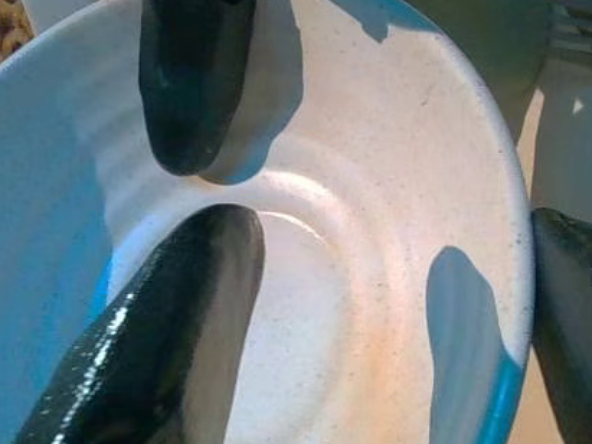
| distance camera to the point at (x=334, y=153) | 168 mm. |
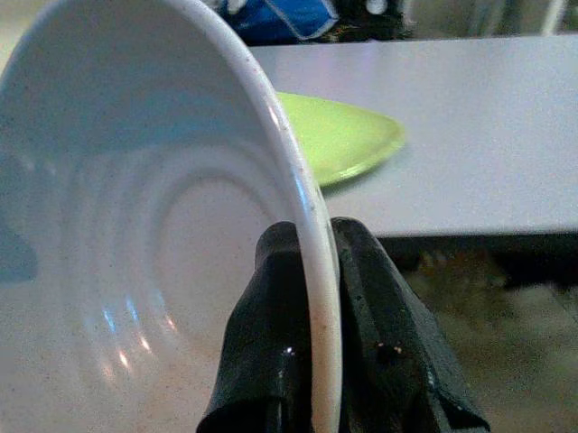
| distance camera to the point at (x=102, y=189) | 139 mm. |
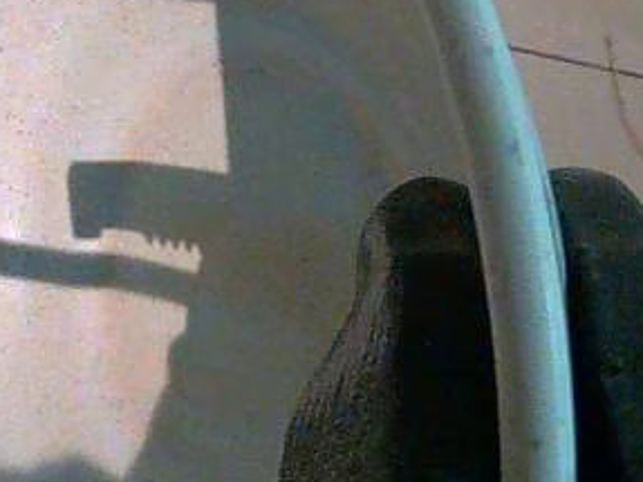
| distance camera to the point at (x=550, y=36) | 692 mm. |
